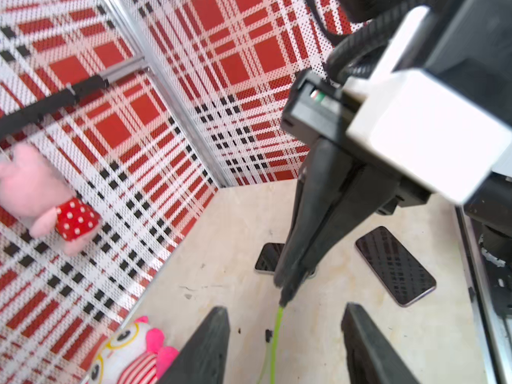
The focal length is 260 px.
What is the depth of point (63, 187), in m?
0.491
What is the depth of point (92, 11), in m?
0.649
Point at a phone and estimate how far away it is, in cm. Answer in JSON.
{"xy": [407, 279], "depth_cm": 42.5}
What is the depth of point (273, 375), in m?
0.399
